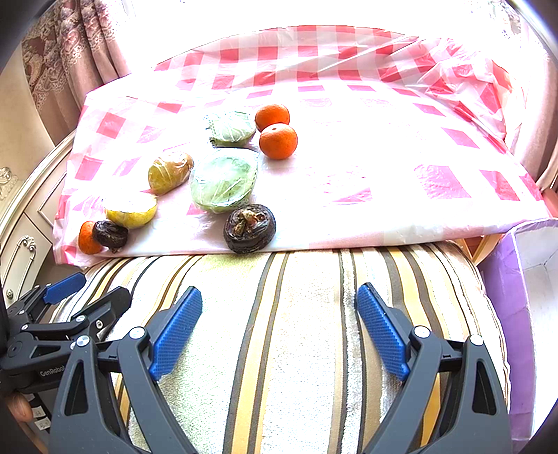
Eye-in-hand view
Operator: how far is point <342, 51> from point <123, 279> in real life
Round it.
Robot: 68 cm.
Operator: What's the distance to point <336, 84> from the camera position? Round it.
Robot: 40 cm.
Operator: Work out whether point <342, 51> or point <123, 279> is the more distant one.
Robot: Point <342, 51>.
